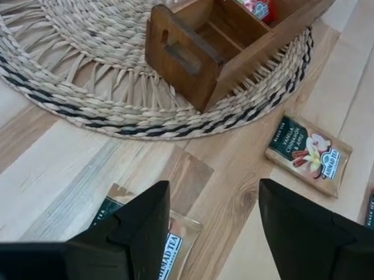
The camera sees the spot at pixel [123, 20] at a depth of 0.27 m.
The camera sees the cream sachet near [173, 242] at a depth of 0.19 m.
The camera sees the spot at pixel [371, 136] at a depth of 0.28 m.
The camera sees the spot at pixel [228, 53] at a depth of 0.27 m.
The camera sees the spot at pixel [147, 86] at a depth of 0.25 m.
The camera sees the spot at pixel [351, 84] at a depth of 0.30 m.
